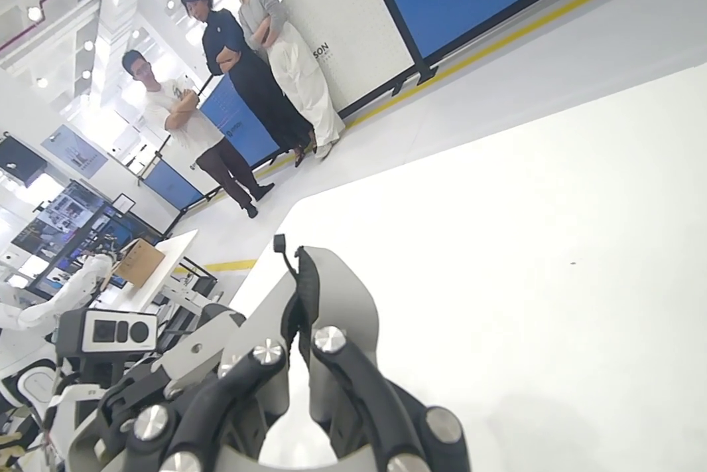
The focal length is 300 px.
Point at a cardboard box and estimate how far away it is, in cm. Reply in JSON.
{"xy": [143, 259], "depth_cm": 159.2}
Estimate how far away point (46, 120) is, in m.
3.405
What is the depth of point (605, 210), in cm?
25.3
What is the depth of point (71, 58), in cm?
409.6
